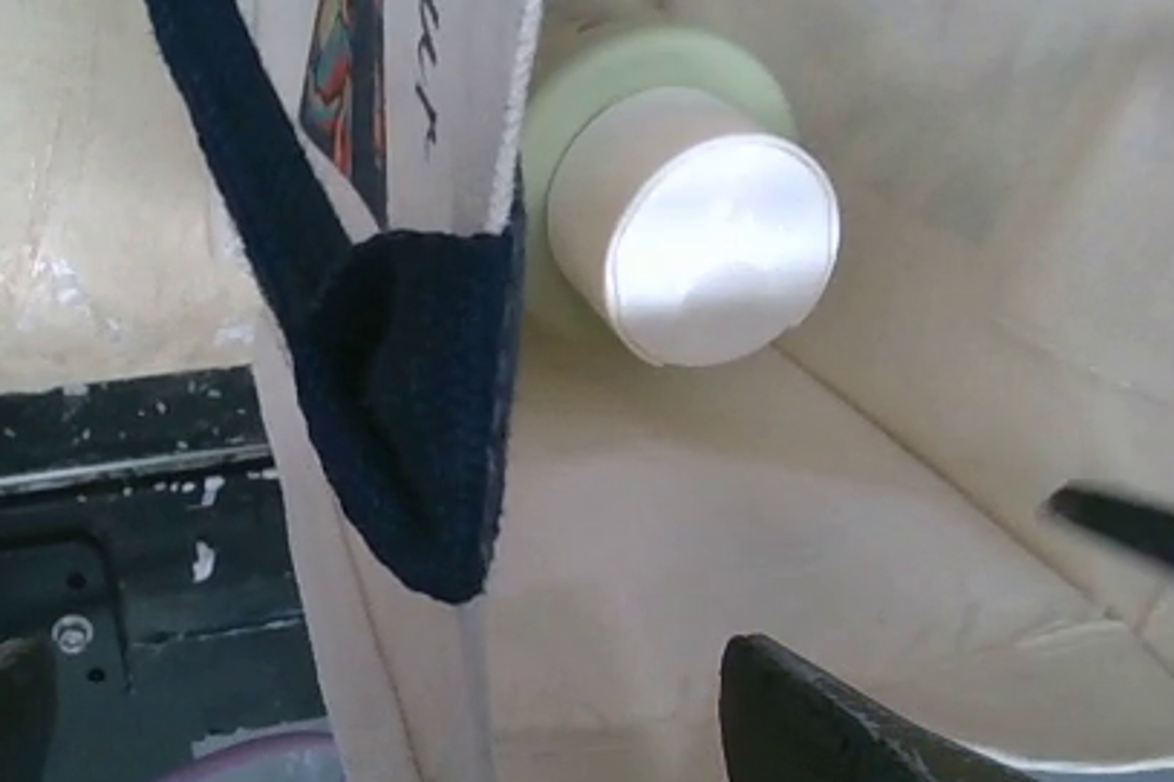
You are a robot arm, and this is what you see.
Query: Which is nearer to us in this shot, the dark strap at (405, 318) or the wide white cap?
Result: dark strap
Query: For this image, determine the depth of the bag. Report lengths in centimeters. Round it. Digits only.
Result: 22
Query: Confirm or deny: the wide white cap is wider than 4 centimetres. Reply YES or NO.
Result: YES
